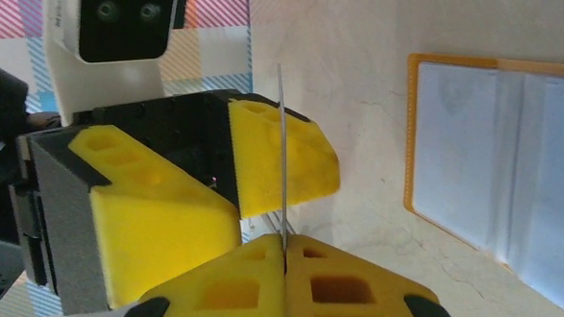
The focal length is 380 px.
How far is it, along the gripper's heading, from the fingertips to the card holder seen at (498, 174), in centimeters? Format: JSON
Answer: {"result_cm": 8.2}
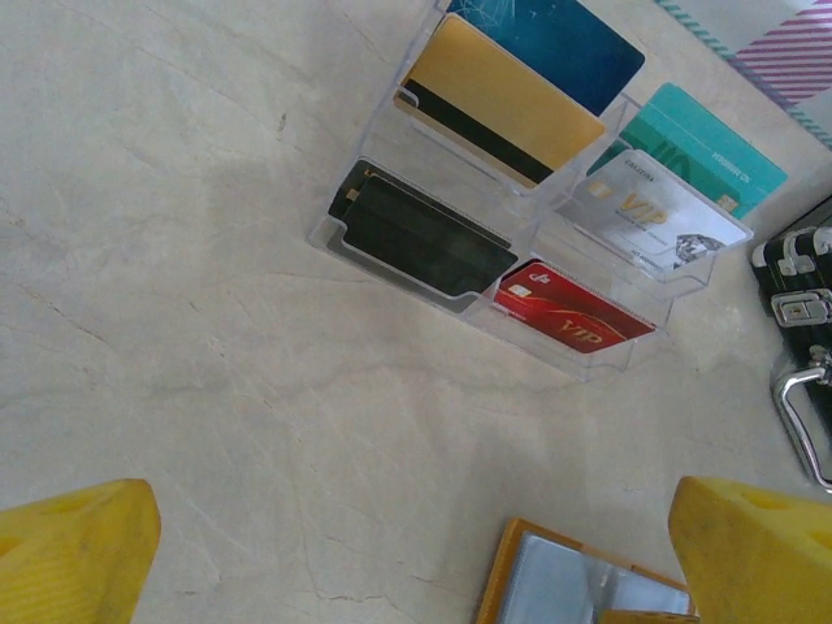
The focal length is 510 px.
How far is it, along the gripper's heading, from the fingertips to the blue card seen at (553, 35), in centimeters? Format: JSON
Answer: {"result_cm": 17.3}
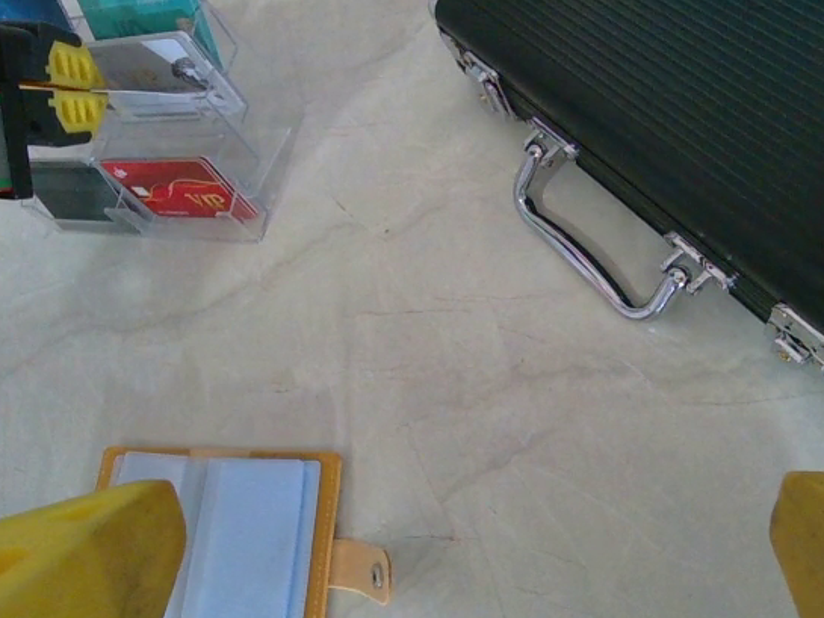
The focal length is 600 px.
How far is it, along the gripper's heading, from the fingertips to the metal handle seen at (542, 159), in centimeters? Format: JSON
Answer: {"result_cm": 22.6}
